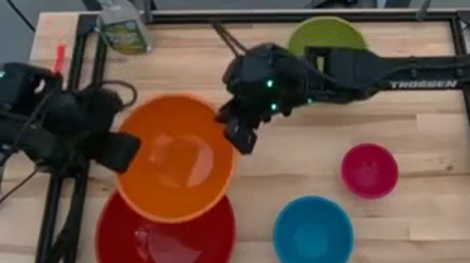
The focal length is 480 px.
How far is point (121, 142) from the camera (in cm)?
74.2
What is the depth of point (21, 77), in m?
0.649
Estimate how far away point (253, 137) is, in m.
0.733
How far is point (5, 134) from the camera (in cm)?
85.2
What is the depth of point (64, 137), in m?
0.722
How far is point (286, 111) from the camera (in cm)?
74.4
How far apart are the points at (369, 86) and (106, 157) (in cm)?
41.3
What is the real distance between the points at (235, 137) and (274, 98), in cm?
8.3
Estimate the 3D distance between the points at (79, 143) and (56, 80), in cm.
11.5
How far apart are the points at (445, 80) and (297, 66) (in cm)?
20.2
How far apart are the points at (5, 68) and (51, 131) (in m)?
0.115
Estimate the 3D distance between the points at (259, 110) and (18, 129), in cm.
46.2
